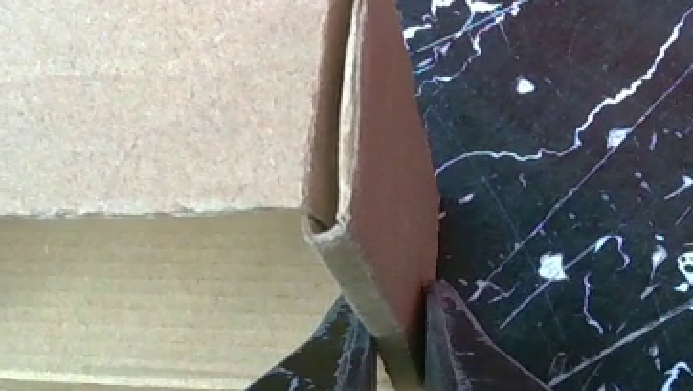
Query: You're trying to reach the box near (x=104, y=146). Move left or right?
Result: left
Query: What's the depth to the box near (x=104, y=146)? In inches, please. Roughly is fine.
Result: around 4 inches
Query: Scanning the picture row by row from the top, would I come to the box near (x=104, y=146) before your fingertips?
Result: yes
